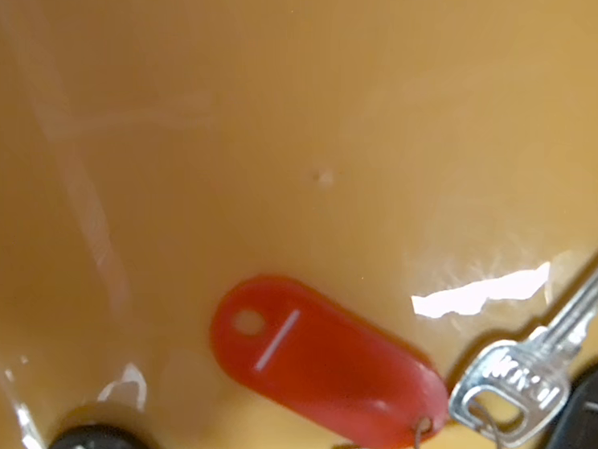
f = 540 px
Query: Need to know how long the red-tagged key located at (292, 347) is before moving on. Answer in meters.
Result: Approximately 0.051 m.
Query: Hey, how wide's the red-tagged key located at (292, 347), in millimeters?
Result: Around 22 mm, I'd say.
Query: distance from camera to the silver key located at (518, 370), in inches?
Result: That's 4.2 in.
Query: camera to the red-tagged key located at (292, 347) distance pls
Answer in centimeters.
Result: It's about 10.1 cm away.
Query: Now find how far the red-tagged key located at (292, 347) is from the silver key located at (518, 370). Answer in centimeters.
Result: Approximately 4.5 cm.
